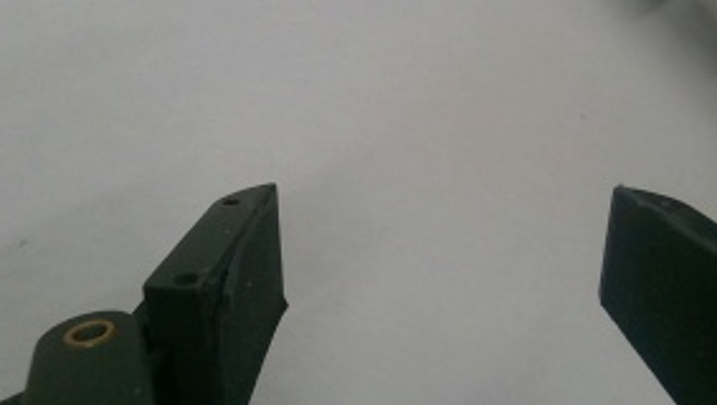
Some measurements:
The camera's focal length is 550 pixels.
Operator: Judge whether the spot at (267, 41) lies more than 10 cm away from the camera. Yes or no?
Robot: Yes.
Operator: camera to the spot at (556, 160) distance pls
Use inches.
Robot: 9.3 in.
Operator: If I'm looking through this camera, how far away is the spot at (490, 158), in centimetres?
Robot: 22.2 cm.
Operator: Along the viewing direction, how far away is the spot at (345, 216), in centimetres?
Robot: 18.1 cm.
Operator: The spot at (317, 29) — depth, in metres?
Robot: 0.217 m.
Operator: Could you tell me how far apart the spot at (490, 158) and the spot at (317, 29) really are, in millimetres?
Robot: 85 mm.
